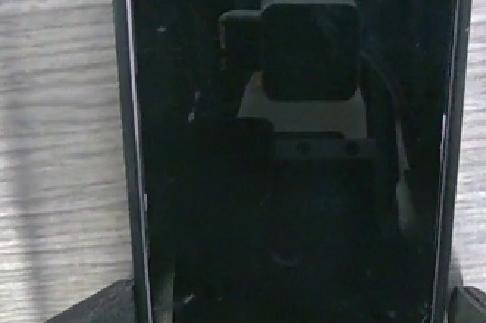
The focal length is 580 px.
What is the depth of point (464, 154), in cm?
14.0
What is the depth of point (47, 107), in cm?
13.7
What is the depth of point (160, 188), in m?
0.131
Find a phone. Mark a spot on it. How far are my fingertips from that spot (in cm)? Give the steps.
Where the fingertips would meet: at (294, 298), depth ≈ 14.9 cm
Phone: at (291, 9), depth ≈ 12.1 cm
Ahead = object depth − fingertip depth = 12.1 − 14.9 = -2.8 cm
Right of the fingertips ≈ 0.0 cm
Down from the fingertips ≈ -6.4 cm
Total distance = √(ahead² + right² + down²) = √((-2.8)² + 0.0² + (-6.4)²) = 7.0 cm
